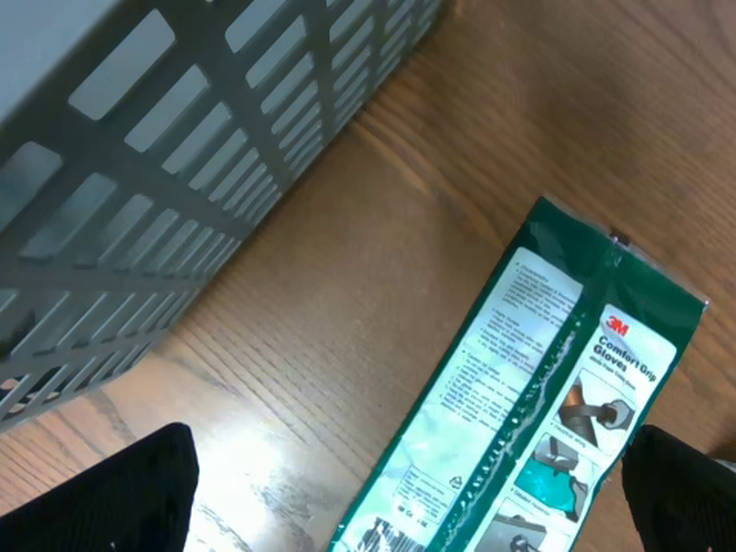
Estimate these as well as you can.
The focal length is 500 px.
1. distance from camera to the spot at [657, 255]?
The depth of the spot at [657, 255] is 34 centimetres.
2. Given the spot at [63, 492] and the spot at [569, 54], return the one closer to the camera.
The nearer to the camera, of the spot at [63, 492] and the spot at [569, 54], is the spot at [63, 492].
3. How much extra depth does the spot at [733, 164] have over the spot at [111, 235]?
The distance from the camera to the spot at [733, 164] exceeds that to the spot at [111, 235] by 18 centimetres.
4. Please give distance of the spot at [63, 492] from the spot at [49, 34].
Measured point to point, the spot at [63, 492] and the spot at [49, 34] are 7 centimetres apart.
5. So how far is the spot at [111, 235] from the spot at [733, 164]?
Measured in 3D, the distance from the spot at [111, 235] to the spot at [733, 164] is 40 centimetres.
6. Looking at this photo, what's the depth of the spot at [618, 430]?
Looking through the camera, the spot at [618, 430] is about 31 centimetres away.
